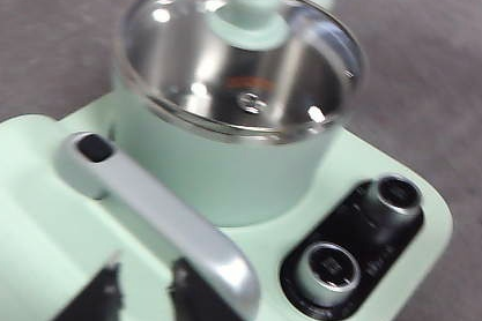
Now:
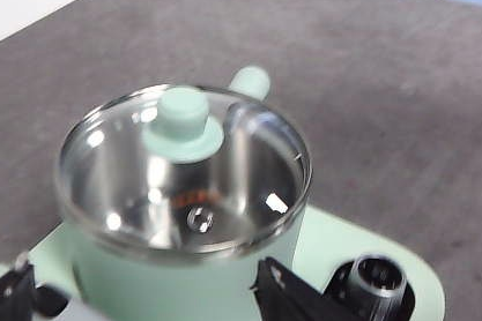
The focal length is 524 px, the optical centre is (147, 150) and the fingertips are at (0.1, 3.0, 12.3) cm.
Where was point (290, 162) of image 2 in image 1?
[340, 76]
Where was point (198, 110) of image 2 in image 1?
out of view
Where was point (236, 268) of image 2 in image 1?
[270, 154]
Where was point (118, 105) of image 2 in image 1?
out of view
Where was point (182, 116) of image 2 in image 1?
[256, 1]
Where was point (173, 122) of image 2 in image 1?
[245, 7]
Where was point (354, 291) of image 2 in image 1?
[370, 205]
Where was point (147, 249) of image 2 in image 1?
[194, 118]
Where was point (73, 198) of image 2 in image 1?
[131, 61]
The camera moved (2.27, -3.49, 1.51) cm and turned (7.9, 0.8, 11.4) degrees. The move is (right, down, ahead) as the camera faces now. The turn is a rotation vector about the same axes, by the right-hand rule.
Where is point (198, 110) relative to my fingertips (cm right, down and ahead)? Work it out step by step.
Match in image 1: out of view, so can't triangulate
Depth by eye ≈ 30.6 cm
Right of the camera = (x - centre x) * depth / focal length = (198 - 147) * 30.6 / 524 = 3.0 cm
Down from the camera = (y - centre y) * depth / focal length = (110 - 150) * 30.6 / 524 = -2.3 cm
From the fingertips = (right, down, depth) - fingertips = (3.0, -2.3, 30.6) - (0.1, 3.0, 12.3) = (2.9, -5.3, 18.3) cm
Between the fingers? no
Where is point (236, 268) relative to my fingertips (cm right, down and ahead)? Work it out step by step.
Match in image 1: (270, 154)
Lens distortion: small
Corrected for the turn = (270, 154) rotated by (-7.9, -0.8, -11.4) degrees = (269, 202)
Disparity in y = 202 - 268 = -66 px
Pixels from centre = 202 - 150 = 52 px
Depth = (focal length * move down - pixels from centre * move ahead) / disparity = (524 * (-3.49) - 52 * 1.51) / (-66) = (-1828.76 - 78.52) / (-66) = -1907.28 / (-66) = 28.9 cm
Right of the camera = (x - centre x) * depth / focal length = (236 - 147) * 28.9 / 524 = 4.9 cm
Down from the camera = (y - centre y) * depth / focal length = (268 - 150) * 28.9 / 524 = 6.5 cm
From the fingertips = (right, down, depth) - fingertips = (4.9, 6.5, 28.9) - (0.1, 3.0, 12.3) = (4.8, 3.5, 16.6) cm
Between the fingers? no
